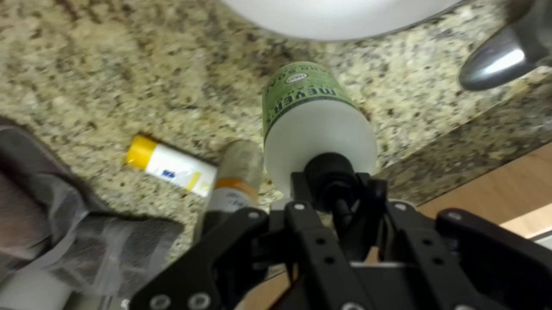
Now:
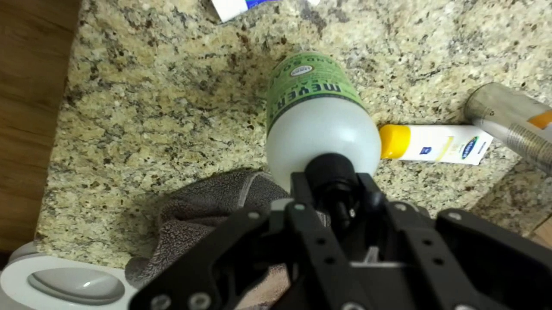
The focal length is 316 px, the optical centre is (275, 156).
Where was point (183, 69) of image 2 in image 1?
out of view
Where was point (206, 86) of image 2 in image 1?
out of view
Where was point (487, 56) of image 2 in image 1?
[239, 109]
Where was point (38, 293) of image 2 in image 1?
out of view
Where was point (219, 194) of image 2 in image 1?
out of view
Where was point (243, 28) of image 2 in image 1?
out of view
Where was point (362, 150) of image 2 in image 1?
moved
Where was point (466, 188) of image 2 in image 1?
hidden
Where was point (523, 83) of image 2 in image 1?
hidden
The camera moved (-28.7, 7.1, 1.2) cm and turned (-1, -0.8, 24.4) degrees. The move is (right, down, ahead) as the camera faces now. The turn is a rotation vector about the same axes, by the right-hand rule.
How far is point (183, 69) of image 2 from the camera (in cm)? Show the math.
Match in image 1: out of view, so can't triangulate
Estimated depth ≈ 31.2 cm
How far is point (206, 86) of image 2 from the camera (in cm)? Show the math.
Match in image 1: out of view, so can't triangulate
Estimated depth ≈ 32.4 cm
